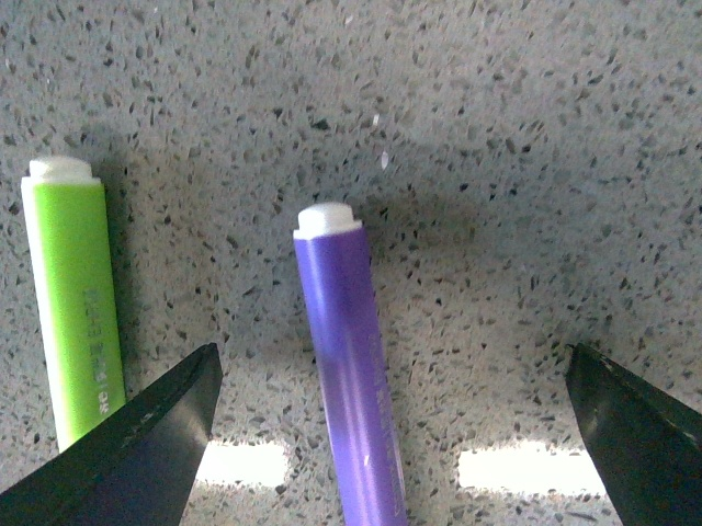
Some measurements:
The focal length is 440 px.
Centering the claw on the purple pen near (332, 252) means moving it 1.3 cm left and 2.7 cm up.
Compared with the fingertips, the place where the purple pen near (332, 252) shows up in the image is higher.
